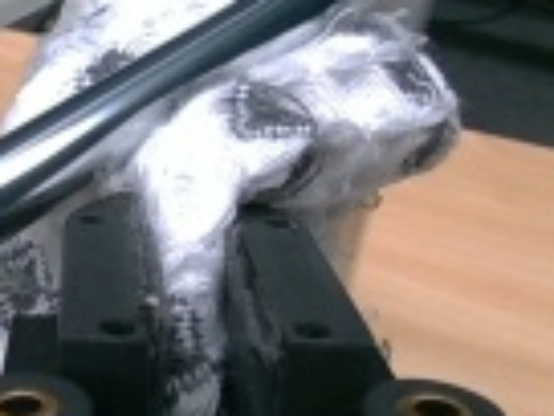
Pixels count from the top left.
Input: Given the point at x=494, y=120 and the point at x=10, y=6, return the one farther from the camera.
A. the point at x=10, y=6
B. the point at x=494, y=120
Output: B.
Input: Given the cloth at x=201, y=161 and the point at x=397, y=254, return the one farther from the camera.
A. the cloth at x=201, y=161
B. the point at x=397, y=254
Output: B.
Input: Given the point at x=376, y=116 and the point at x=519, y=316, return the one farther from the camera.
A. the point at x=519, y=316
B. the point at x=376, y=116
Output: A.
